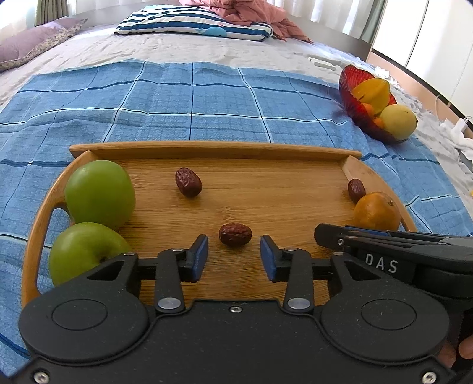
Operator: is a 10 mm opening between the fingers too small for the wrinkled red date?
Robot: yes
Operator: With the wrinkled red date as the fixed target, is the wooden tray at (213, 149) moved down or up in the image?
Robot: down
